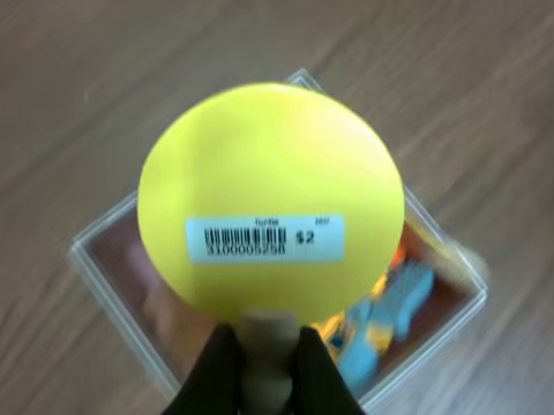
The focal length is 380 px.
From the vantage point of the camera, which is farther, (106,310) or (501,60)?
(501,60)

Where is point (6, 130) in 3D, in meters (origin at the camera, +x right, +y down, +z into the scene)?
(-0.248, -0.070, 0.337)

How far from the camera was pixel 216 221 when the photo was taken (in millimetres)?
80

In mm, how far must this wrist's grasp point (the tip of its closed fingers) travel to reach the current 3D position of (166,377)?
164

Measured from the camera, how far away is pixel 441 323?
24.5 centimetres

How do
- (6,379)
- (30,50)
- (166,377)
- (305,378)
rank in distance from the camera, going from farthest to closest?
(30,50) > (6,379) > (166,377) > (305,378)

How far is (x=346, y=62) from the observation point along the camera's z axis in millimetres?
357

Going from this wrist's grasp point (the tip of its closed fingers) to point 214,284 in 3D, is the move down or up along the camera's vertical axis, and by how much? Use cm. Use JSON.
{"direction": "up", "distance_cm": 1.7}

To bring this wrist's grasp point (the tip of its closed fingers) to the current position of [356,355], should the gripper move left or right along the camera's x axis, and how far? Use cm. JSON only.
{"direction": "right", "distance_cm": 5.2}

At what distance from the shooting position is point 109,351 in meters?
0.312

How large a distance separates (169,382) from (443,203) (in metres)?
0.269

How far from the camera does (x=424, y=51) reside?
0.361 m

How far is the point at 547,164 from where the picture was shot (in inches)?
13.74

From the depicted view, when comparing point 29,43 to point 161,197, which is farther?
point 29,43

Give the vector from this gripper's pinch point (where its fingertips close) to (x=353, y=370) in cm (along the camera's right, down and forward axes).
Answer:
(5.1, 6.8, 13.9)

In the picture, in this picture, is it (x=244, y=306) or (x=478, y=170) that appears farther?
(x=478, y=170)

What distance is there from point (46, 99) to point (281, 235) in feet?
1.164

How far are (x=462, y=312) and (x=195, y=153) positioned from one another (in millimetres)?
230

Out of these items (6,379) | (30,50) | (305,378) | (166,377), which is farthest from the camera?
(30,50)

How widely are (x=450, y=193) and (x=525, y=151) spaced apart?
84mm

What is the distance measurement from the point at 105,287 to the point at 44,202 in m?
0.144

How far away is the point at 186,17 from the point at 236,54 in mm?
62

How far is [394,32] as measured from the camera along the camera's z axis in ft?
1.191

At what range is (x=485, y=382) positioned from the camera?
0.319 meters

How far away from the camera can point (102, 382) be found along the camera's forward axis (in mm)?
308

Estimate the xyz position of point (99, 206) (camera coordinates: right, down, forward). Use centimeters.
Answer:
(-15.7, -0.1, 32.9)

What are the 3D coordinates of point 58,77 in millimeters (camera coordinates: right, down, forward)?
(-205, -122, 346)
